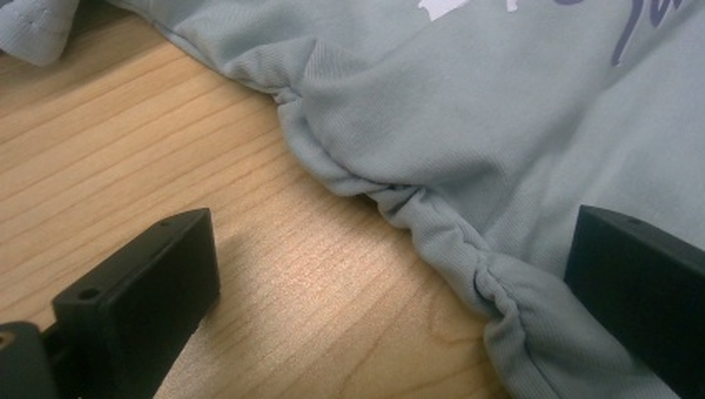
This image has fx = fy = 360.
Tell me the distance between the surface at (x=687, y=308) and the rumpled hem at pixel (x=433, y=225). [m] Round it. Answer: 0.05
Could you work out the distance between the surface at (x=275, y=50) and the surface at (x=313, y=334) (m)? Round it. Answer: 0.08
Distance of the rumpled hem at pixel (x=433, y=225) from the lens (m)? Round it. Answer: 0.09
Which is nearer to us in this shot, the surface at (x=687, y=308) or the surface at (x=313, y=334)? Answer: surface at (x=687, y=308)
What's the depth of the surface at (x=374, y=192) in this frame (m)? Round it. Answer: 0.09
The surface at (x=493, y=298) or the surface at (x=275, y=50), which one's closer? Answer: surface at (x=493, y=298)
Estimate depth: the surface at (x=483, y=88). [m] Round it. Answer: 0.10
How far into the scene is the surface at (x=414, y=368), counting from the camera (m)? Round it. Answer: 0.09
